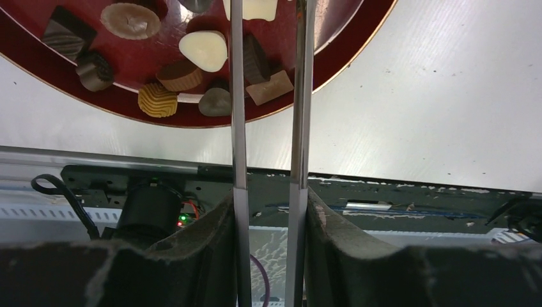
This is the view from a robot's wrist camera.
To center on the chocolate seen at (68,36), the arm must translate left.
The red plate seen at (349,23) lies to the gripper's right.
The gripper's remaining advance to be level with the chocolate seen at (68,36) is 10.5cm.
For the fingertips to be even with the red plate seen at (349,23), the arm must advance 13.0cm.
